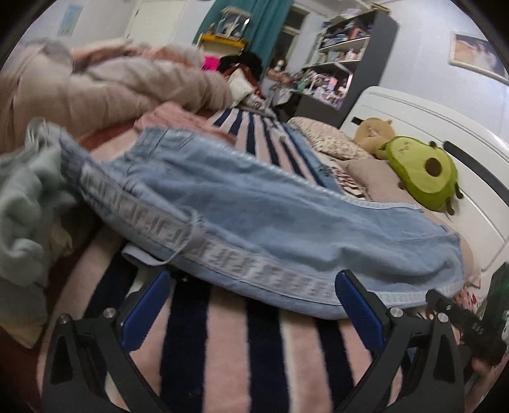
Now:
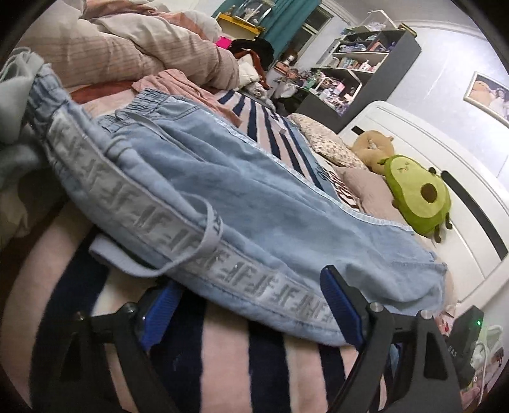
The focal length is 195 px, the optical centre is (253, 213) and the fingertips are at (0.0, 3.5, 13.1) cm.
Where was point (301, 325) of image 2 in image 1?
[287, 298]
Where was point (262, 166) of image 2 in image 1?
[259, 176]
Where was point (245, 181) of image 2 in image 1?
[236, 192]
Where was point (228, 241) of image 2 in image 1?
[212, 234]
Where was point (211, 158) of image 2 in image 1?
[209, 178]
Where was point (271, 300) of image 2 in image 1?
[255, 277]
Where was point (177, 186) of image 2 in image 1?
[181, 204]
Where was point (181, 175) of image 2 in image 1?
[183, 195]
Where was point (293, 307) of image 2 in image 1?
[275, 283]
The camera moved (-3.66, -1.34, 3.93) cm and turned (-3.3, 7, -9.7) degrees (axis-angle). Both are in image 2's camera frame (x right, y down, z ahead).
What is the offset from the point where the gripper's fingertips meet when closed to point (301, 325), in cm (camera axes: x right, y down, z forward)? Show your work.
In image 1: (287, 298)
Lens distortion: too large to triangulate
Depth by eye: about 11.8 cm
Right of the camera: about 3.4 cm
Down from the camera: about 7.9 cm
Offset = (right, down, depth) - fingertips = (3.4, 7.9, 11.8) - (0.0, 3.5, 13.1) = (3.4, 4.4, -1.3) cm
Between the fingers? no
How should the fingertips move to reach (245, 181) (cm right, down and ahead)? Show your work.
In image 1: (236, 192)
Lens distortion: small
Without the rotation = (236, 192) rotated by (3.3, -7, 9.7) degrees = (216, 175)
Shift in x = 216 - 245 = -29 px
Pixels from centre = 216 - 253 = -37 px
Depth = (focal length * move right - pixels from centre * move ahead) / shift = (195 * (-3.66) - (-37) * 3.93) / (-29) = (-713.7 - (-145.41)) / (-29) = -568.29 / (-29) = 19.6 cm
Right of the camera = (x - centre x) * depth / focal length = (245 - 253) * 19.6 / 195 = -0.8 cm
Down from the camera = (y - centre y) * depth / focal length = (181 - 213) * 19.6 / 195 = -3.2 cm
Offset = (right, down, depth) - fingertips = (-0.8, -3.2, 19.6) - (0.0, 3.5, 13.1) = (-0.8, -6.7, 6.5) cm
Between the fingers? no
